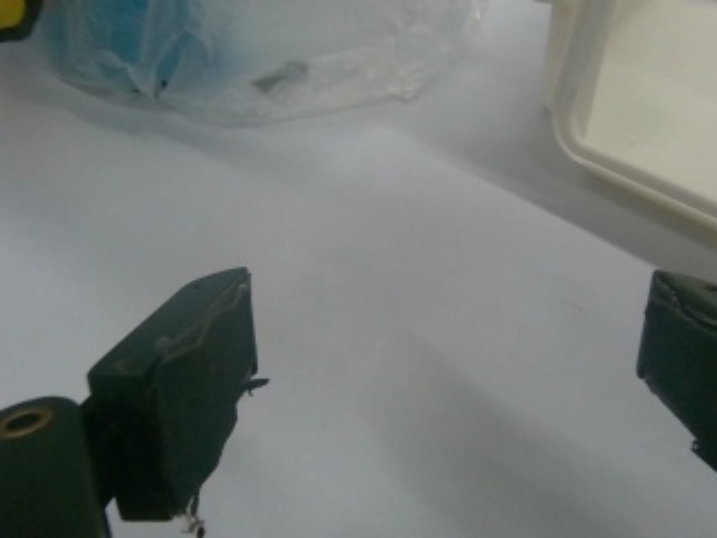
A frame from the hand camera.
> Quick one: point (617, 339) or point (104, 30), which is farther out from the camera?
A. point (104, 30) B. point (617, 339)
A
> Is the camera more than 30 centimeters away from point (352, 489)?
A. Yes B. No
B
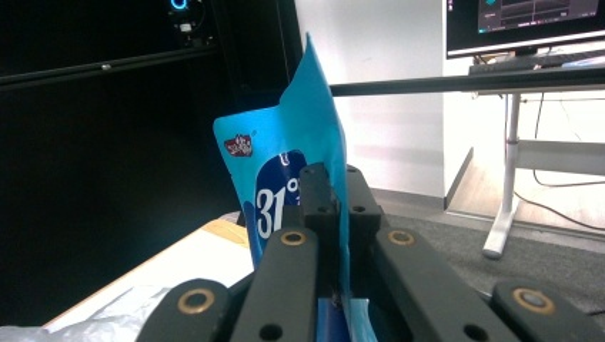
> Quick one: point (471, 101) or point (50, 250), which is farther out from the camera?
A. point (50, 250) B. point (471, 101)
B
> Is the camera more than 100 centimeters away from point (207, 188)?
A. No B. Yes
B
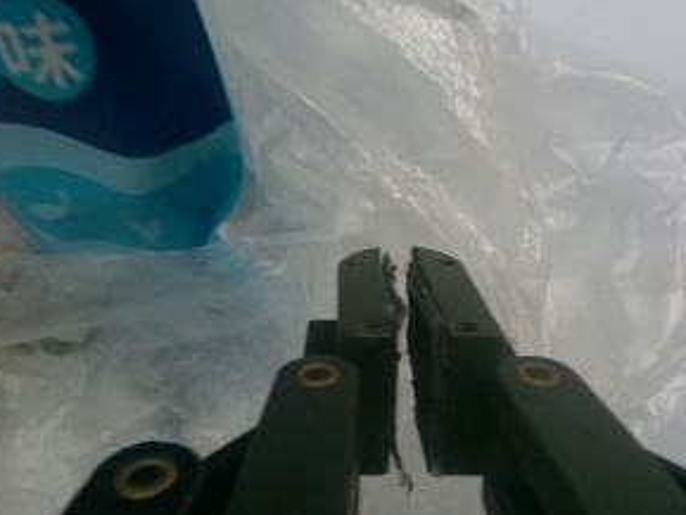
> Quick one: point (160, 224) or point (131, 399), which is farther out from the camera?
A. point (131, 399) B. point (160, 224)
A
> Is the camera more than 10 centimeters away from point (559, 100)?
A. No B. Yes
B
